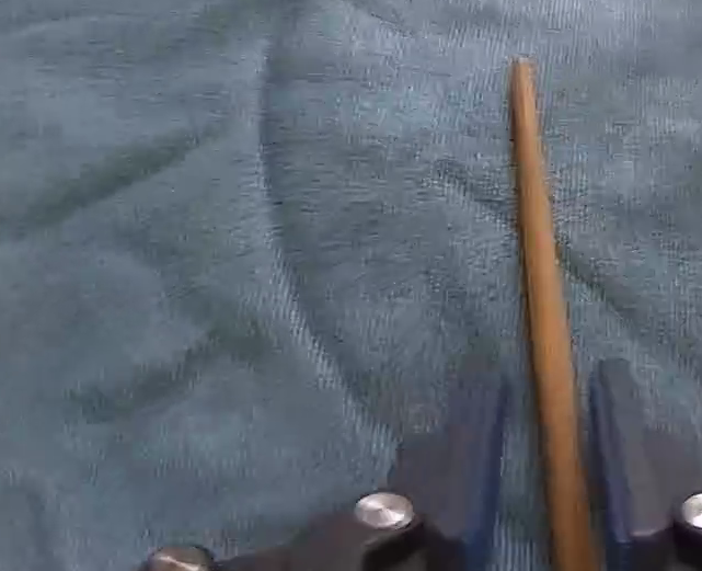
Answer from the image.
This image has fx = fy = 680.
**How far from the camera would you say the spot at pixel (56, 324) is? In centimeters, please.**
Roughly 14.2cm from the viewpoint.

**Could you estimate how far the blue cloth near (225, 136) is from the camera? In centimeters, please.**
About 15.5cm.

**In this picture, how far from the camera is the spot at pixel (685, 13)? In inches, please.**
6.3in.

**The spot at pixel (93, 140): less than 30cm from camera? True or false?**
True.

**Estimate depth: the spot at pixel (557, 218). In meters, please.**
It's 0.140m away.

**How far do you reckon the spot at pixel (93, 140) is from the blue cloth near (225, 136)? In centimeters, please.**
That's roughly 3.6cm.

